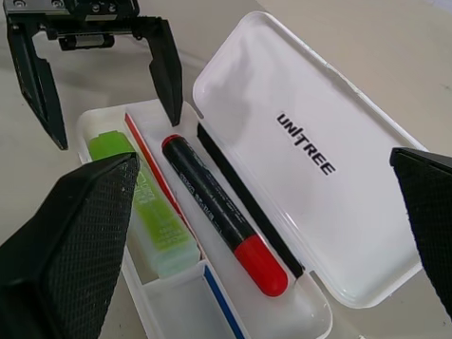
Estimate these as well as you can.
1. Keeping the green marker seen at (169, 246) where it is, which way must the lid be moved to reach it, right or left?
left
2. The lid stays put; if you carried the red marker seen at (235, 229) there, would you move it right or left across the image?
right
3. The lid stays where it is. Does the green marker seen at (169, 246) need to move up or down in the image to get there?
up
